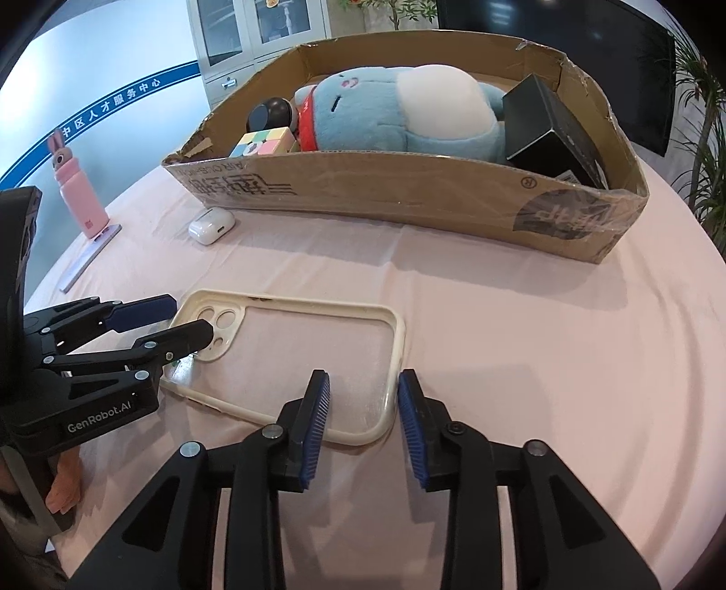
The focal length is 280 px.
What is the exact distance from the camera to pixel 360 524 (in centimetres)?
8.8

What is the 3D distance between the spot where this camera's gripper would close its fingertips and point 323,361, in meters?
0.03

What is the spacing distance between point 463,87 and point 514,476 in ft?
0.78

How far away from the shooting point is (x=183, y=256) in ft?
0.75

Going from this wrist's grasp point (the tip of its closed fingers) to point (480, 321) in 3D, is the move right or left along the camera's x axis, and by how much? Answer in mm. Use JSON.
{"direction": "right", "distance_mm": 67}

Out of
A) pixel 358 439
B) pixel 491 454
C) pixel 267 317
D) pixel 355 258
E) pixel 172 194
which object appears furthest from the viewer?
pixel 172 194

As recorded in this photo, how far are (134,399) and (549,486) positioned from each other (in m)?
0.15

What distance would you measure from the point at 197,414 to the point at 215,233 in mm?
165

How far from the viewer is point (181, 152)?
22.1 cm

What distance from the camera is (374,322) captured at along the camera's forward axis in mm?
155

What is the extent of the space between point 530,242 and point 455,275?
69mm

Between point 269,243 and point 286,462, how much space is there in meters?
0.18

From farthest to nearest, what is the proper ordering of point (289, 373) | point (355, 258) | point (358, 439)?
point (355, 258)
point (289, 373)
point (358, 439)

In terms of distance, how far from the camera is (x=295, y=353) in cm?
14.7

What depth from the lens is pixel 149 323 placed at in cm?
15.8

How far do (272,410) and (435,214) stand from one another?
161 mm

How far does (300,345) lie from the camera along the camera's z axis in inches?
5.94

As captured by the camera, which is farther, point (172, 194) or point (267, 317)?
point (172, 194)

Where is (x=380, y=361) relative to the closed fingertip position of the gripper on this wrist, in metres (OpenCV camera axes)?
(0.009, -0.005, 0.010)

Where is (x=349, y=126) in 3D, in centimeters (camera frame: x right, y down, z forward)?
(-0.8, -12.4, 17.1)

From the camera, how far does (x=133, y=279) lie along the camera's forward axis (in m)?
0.22

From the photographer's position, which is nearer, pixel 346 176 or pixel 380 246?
pixel 346 176

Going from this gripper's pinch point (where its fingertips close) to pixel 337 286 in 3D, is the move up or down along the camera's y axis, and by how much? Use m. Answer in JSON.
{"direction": "up", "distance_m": 0.045}

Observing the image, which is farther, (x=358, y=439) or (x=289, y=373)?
(x=289, y=373)

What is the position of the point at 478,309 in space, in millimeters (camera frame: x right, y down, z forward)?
(69, 5, 153)

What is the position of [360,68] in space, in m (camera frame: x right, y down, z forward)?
(0.000, -0.196, 0.176)

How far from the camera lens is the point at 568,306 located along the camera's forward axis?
0.14 meters
